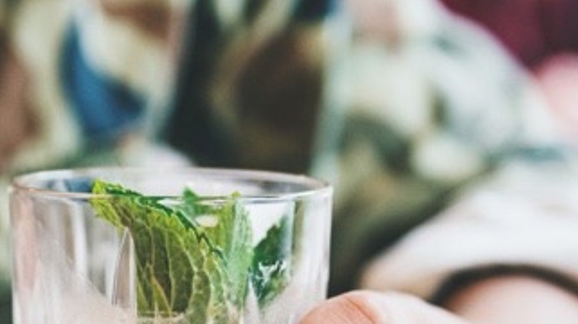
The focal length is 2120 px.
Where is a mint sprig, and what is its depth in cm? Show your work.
Pixel: (195, 254)
Edges: (94, 207), (279, 292)
Size in pixels = sqrt((279 - 94)^2 + (292 - 207)^2) = 204 px
True size: about 4.9 cm
Depth = focal length * true size / size in pixels = 2120 * 4.9 / 204 = 50.9 cm
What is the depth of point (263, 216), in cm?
51.4
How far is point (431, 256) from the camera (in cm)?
69.3
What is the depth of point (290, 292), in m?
0.528
